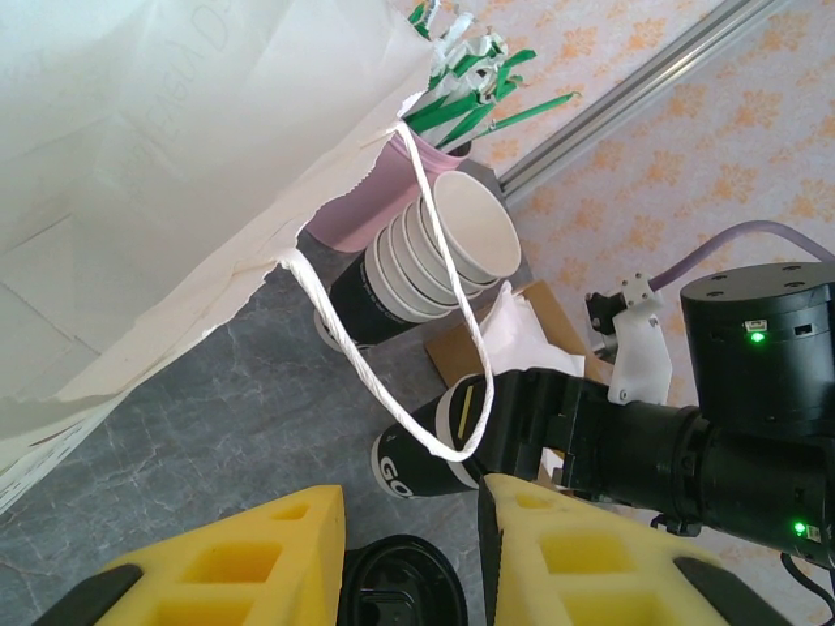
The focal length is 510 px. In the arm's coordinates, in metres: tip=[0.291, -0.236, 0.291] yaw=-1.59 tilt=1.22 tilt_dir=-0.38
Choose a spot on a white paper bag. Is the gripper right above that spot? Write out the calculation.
White paper bag: at (178, 133)
Spot straight below the gripper: (51, 616)
Error right in the image ≈ -0.047 m, after correcting for the viewing angle (in raw pixels, the point is right of the landing spot)
Error up in the image ≈ 0.218 m
Image right, in the arm's axes = (cos(yaw), sin(yaw)) = (cos(-1.59), sin(-1.59)) = (-0.019, -1.000)
Image up, in the arm's axes = (-sin(yaw), cos(yaw)) = (1.000, -0.019)
Move = error right * image right + error up * image up = -0.047 * (-0.019, -1.000) + 0.218 * (1.000, -0.019) = (0.219, 0.043) m
Target = tip + move = (0.291, -0.236) + (0.219, 0.043) = (0.510, -0.193) m
Length of the move = sqrt(0.219^2 + 0.043^2) = 0.223 m
Lined up (within 0.02 m)? 0.223 >= 0.02, so no
